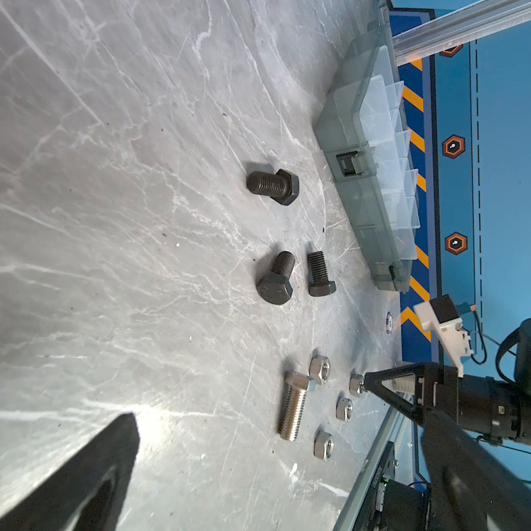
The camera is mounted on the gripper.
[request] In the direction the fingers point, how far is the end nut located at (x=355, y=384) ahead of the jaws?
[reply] Depth-wise, along the approach, the end nut located at (x=355, y=384) lies in front of the fingers by 22.5 centimeters.
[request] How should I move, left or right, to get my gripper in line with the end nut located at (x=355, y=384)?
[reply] The end nut located at (x=355, y=384) lies to the gripper's right.
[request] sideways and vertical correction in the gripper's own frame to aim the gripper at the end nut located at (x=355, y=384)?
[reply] The sideways and vertical offset from the gripper's axis to the end nut located at (x=355, y=384) is 10.4 centimeters to the right and 23.0 centimeters down.
